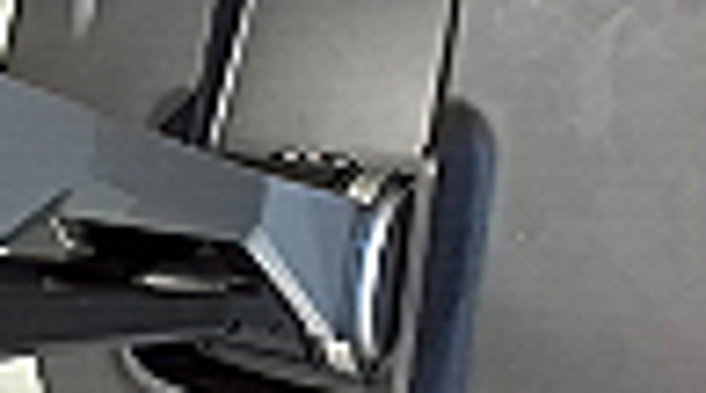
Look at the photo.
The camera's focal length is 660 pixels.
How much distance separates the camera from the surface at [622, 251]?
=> Approx. 384 mm
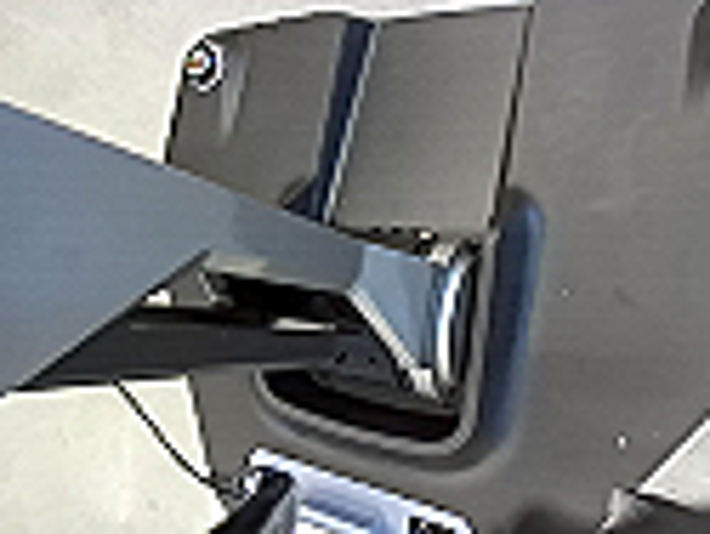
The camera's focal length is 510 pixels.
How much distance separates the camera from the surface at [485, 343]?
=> Approx. 377 mm
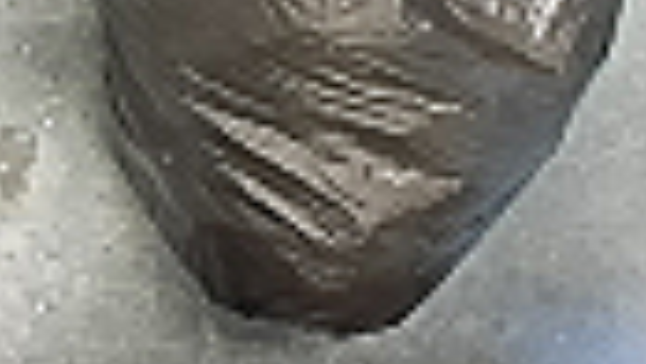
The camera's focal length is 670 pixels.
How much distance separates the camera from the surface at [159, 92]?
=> Approx. 296 mm
